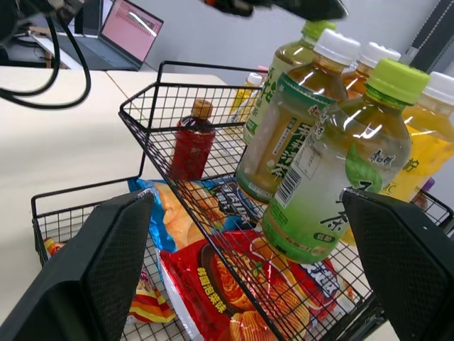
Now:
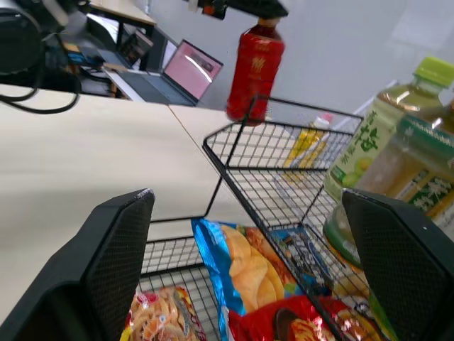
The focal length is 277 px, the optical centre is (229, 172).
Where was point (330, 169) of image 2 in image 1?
[246, 122]
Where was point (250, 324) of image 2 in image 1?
[177, 258]
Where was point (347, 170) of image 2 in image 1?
[257, 122]
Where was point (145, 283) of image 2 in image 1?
hidden
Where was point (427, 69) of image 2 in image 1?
[310, 26]
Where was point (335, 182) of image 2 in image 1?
[250, 133]
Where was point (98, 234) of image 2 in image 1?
on the gripper
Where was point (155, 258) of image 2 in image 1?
hidden
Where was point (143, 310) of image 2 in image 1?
hidden
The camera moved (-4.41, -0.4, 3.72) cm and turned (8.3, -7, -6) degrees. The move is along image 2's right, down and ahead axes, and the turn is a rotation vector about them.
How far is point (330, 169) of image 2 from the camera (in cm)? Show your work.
Match in image 1: (246, 122)
Lens distortion: small
Without the rotation = (246, 122) rotated by (-8.3, 7, 6) degrees = (283, 166)
Disparity in x = 283 − 330 = -47 px
Pixels from centre = 283 − 229 = 54 px
Depth = (focal length × move right − pixels from centre × move ahead) / disparity = (277 × (-4.41) − 54 × 3.72) / (-47) = (-1221.57 − 200.88) / (-47) = -1422.45 / (-47) = 30.3 cm
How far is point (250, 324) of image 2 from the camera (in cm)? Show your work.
Match in image 1: (177, 258)
Lens distortion: small
Without the rotation = (177, 258) rotated by (-8.3, 7, 6) degrees = (198, 298)
Disparity in x = 198 − 250 = -52 px
Pixels from centre = 198 − 229 = -31 px
Depth = (focal length × move right − pixels from centre × move ahead) / disparity = (277 × (-4.41) − (-31) × 3.72) / (-52) = (-1221.57 − (-115.32)) / (-52) = -1106.25 / (-52) = 21.3 cm
